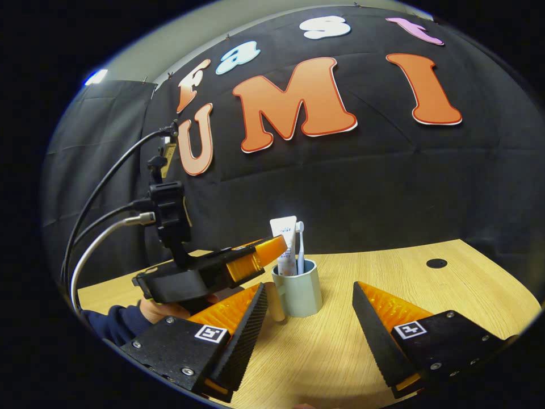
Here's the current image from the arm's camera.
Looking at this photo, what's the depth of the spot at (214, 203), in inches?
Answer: 27.8 inches
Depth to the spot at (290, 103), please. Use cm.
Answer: 44.6 centimetres
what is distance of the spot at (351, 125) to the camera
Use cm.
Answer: 39.2 centimetres
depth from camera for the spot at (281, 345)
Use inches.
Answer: 7.0 inches
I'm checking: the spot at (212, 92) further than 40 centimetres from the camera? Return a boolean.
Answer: true
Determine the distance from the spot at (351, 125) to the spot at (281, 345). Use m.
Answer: 0.532 metres
